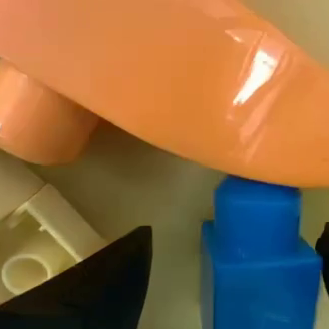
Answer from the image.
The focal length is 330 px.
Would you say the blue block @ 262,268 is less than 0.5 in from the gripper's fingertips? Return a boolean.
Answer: False
